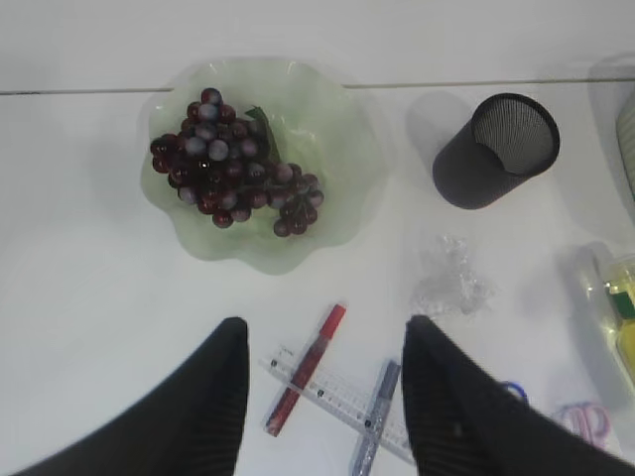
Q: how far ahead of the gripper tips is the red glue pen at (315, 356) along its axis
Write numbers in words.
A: Twenty-eight centimetres.
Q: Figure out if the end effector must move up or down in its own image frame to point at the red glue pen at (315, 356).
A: Down.
